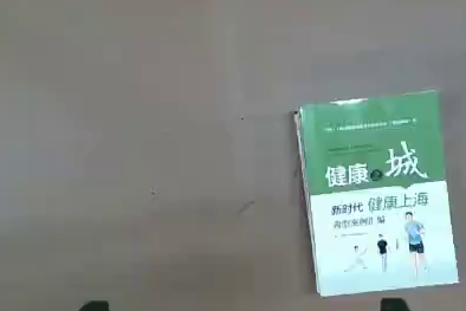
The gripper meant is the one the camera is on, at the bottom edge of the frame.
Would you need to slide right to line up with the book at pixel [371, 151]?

Yes.

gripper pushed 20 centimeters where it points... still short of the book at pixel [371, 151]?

Yes.

